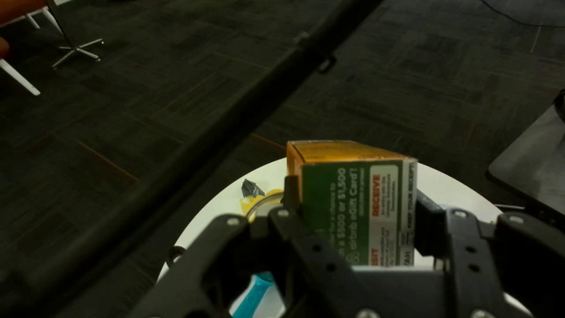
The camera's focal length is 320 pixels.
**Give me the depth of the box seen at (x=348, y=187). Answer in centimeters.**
13.5

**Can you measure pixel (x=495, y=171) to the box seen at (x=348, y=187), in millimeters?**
563

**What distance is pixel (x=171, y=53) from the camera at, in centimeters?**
271.8

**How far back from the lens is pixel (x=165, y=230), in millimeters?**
1484

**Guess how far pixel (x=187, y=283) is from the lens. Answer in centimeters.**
8.8

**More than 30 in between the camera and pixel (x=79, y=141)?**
yes

